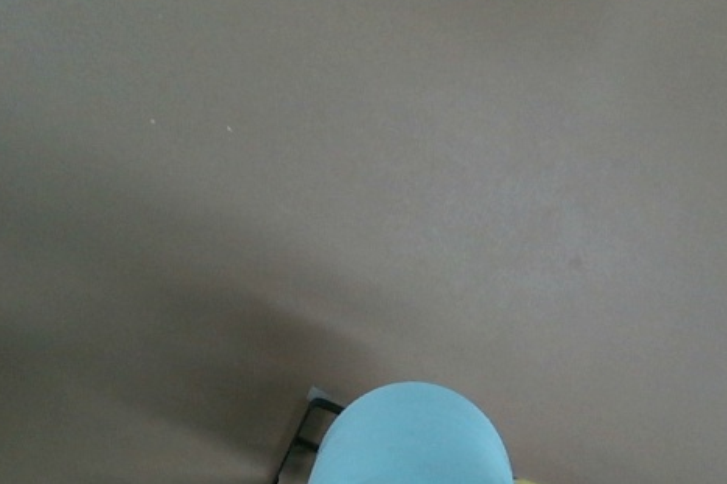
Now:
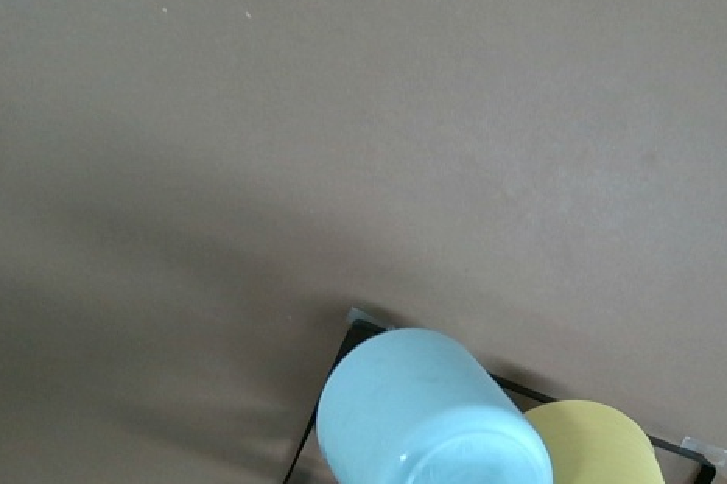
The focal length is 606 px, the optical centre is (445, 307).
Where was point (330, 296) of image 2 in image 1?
[293, 376]
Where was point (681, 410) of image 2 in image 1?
[600, 477]
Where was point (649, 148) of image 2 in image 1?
[576, 254]
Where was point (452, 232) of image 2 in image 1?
[404, 322]
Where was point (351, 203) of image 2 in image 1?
[315, 295]
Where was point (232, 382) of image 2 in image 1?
[199, 453]
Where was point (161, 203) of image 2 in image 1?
[140, 290]
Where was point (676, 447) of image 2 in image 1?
out of view
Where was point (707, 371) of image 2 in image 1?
[623, 444]
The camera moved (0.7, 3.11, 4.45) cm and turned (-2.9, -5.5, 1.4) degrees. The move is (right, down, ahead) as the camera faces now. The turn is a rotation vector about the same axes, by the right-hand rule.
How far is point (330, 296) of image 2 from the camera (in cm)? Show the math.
Same point in image 1: (293, 376)
Lens distortion: small
Corrected for the turn = (293, 376) rotated by (2.9, 5.5, -1.4) degrees = (355, 347)
Shift in y = 347 - 296 = 51 px
Pixels from centre = 347 - 307 = 40 px
Depth = (focal length * move down - pixels from centre * move ahead) / shift = (606 * 3.11 - 40 * 4.45) / 51 = (1884.66 - 178) / 51 = 1706.66 / 51 = 33.5 cm
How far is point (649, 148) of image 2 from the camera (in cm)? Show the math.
Same point in image 1: (576, 254)
Lens distortion: small
Corrected for the turn = (576, 254) rotated by (2.9, 5.5, -1.4) degrees = (638, 217)
Shift in y = 217 - 148 = 69 px
Pixels from centre = 217 - 307 = -90 px
Depth = (focal length * move down - pixels from centre * move ahead) / shift = (606 * 3.11 - (-90) * 4.45) / 69 = (1884.66 - (-400.5)) / 69 = 2285.16 / 69 = 33.1 cm
